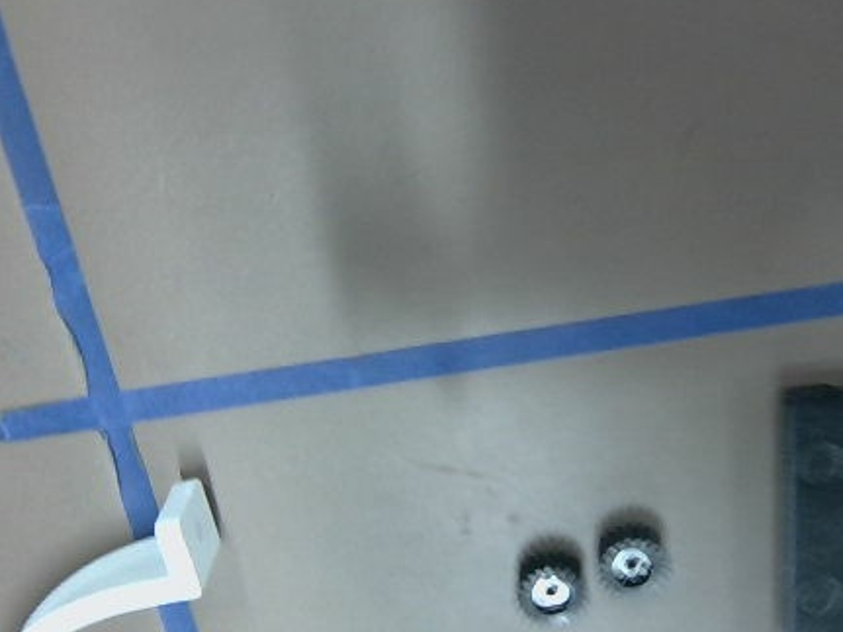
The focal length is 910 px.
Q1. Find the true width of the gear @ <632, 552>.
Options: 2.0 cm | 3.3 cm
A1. 2.0 cm

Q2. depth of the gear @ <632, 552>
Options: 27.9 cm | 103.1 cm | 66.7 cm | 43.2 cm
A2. 27.9 cm

